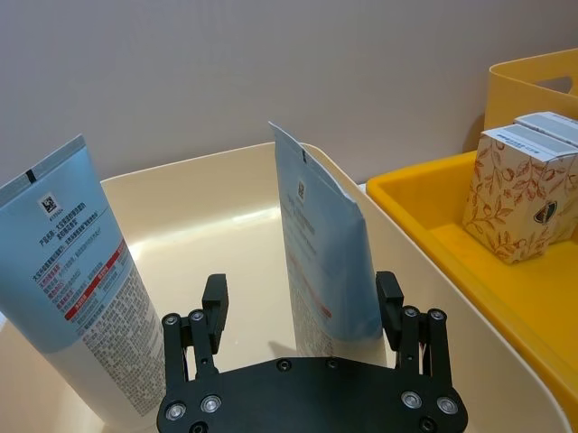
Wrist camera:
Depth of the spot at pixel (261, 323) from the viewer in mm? About 285 mm
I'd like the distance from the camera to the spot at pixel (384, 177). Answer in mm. About 309 mm
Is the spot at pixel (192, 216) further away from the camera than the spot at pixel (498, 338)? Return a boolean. True
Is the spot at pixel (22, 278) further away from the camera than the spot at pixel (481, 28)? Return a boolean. False
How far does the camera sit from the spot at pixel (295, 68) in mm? About 355 mm
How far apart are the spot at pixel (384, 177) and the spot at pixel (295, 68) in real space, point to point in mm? About 145 mm
